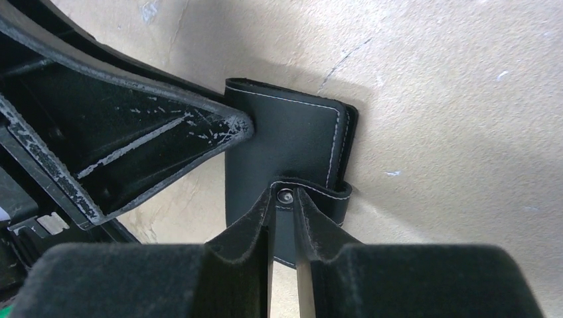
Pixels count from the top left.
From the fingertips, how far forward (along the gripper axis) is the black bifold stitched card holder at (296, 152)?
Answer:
~1.5 centimeters
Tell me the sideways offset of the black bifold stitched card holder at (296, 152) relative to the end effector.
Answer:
Right 0.6 centimeters
